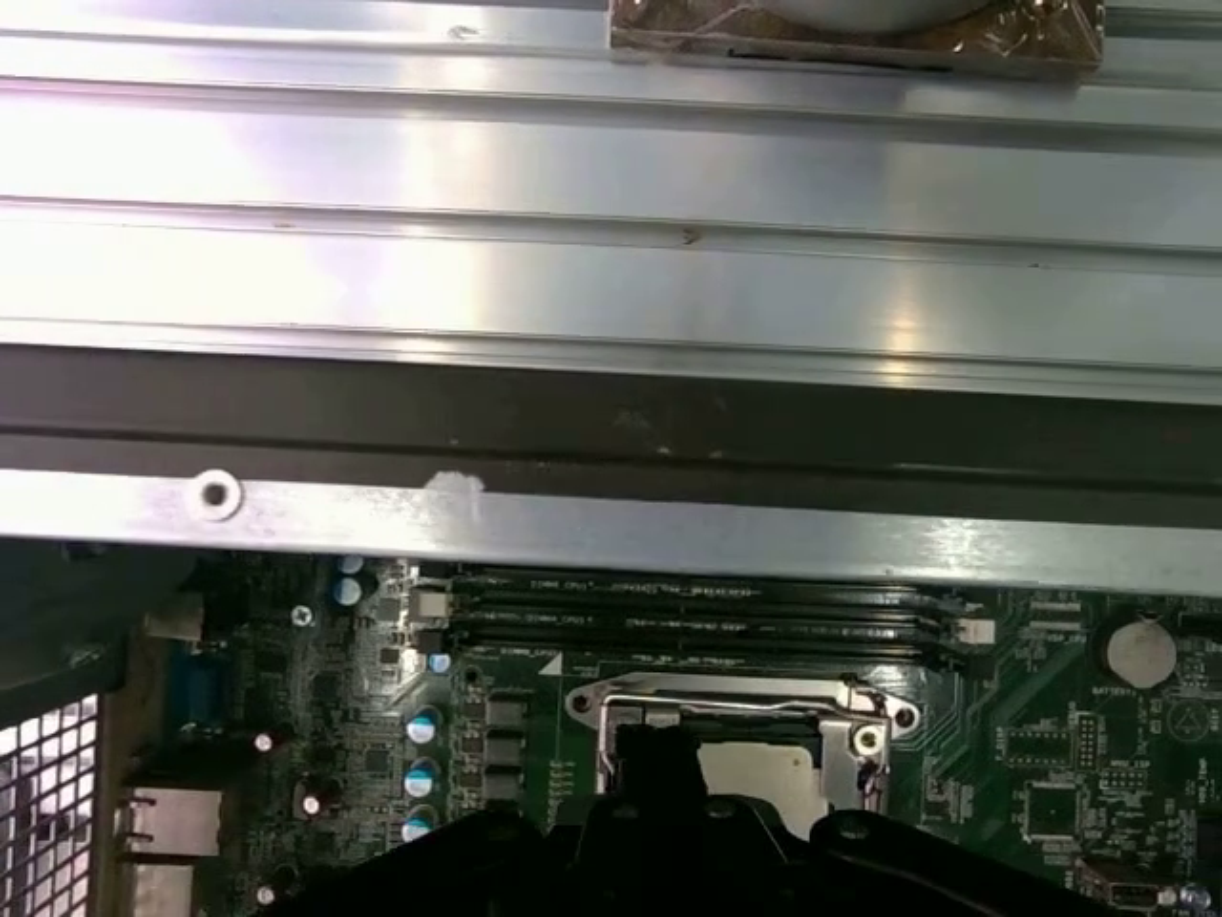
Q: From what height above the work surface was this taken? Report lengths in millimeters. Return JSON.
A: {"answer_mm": 252}
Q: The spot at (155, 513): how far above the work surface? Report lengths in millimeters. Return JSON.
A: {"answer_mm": 180}
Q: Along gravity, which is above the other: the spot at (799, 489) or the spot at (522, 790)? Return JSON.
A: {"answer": "spot at (799, 489)"}
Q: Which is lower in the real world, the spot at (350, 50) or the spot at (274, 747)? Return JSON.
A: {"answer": "spot at (350, 50)"}
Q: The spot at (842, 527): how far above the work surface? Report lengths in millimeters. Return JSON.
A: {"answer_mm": 180}
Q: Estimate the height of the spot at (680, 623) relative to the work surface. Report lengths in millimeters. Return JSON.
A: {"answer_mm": 35}
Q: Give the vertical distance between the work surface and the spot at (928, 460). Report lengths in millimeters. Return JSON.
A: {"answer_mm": 181}
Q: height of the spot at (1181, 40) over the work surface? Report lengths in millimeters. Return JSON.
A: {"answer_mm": 0}
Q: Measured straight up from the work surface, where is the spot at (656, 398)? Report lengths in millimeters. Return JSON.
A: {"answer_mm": 181}
